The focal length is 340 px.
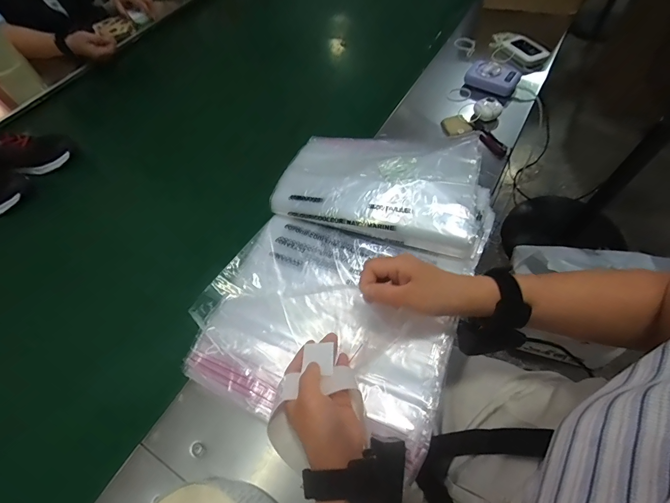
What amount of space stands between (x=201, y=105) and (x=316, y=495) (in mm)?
1317

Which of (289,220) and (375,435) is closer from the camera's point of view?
(375,435)

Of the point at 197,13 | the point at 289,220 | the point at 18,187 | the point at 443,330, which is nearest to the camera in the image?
the point at 443,330

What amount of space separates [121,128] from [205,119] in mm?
304

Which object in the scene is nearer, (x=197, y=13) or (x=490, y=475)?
(x=490, y=475)

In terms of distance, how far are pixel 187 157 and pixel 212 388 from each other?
1.17 metres

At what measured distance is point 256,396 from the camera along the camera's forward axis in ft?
1.27

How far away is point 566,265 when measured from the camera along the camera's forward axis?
86.2cm

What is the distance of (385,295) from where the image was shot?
0.35 metres

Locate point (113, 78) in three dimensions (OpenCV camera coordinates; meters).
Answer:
(-0.756, -0.593, 1.166)

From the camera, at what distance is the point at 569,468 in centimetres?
23.3

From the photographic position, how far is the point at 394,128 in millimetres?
858

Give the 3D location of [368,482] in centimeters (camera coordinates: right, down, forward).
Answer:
(3.1, 21.4, 31.6)

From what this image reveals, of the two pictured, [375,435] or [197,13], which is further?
[197,13]

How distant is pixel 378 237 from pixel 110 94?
1.23 meters

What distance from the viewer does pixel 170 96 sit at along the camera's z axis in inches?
49.59

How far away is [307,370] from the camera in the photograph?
0.36 metres

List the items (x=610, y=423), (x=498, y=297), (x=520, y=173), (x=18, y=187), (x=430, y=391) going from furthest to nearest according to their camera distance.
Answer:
(x=520, y=173) > (x=18, y=187) > (x=430, y=391) > (x=498, y=297) > (x=610, y=423)

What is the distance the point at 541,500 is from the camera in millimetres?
239

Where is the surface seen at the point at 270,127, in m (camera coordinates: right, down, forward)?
(-0.232, -0.442, 1.217)

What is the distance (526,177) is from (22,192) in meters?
1.58

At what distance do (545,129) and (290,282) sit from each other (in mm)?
1464

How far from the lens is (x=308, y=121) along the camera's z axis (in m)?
1.14
